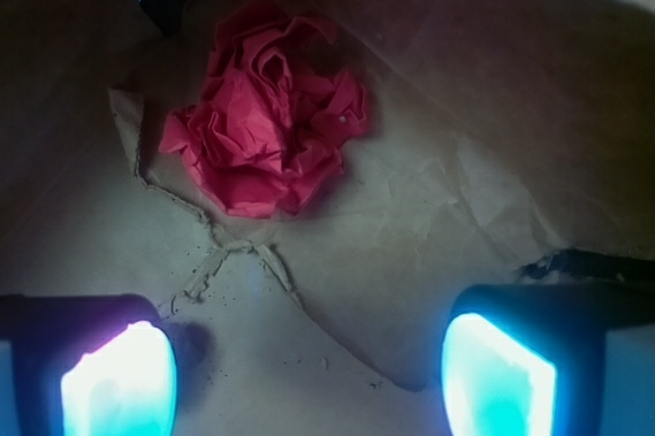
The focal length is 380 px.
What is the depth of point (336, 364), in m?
0.126
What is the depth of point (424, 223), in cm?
13.3
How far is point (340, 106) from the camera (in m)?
0.120
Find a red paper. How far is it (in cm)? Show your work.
Position in the image: (271, 123)
Endpoints: (221, 207), (324, 19)
Size in pixels = sqrt((324 - 221)**2 + (207 - 19)**2) = 214 px
True size ~ 5.7 cm
Distance = focal length * true size / size in pixels = 380 * 5.7 / 214 = 10.1 cm
